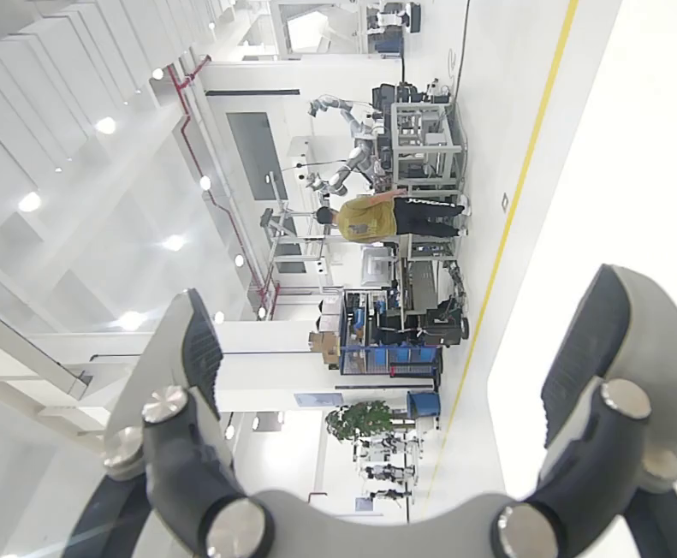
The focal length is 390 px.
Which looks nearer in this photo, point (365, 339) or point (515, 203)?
point (515, 203)

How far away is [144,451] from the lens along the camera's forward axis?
0.278 feet

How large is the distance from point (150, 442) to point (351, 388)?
603.1 centimetres

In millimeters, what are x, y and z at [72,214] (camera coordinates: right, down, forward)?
(-3069, -778, 4890)

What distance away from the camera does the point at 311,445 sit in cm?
754.0

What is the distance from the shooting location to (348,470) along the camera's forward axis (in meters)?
7.178

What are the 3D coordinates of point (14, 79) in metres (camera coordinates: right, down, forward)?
(-2.587, -1.638, 3.403)

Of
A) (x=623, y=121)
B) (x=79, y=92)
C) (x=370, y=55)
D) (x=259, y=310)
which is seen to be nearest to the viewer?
(x=623, y=121)

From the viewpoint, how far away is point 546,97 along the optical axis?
79.00 inches

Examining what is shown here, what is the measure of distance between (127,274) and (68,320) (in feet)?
3.173

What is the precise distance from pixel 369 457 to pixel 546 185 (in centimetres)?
608.0

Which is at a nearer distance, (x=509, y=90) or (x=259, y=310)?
(x=509, y=90)

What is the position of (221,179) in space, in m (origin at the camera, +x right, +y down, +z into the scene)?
(-2.058, -1.827, 7.147)

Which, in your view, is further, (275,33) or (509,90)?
(275,33)

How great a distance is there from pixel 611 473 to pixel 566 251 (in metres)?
0.547

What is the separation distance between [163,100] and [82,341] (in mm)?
3671

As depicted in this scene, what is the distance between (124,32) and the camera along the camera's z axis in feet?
14.172

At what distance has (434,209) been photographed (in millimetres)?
4285

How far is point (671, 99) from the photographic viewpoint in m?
0.306

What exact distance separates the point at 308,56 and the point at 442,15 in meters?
2.674

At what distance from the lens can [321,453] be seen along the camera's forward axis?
7.375 m

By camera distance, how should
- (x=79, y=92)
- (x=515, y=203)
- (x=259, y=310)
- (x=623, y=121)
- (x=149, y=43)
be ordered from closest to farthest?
1. (x=623, y=121)
2. (x=515, y=203)
3. (x=79, y=92)
4. (x=149, y=43)
5. (x=259, y=310)

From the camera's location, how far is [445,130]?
420.2 cm
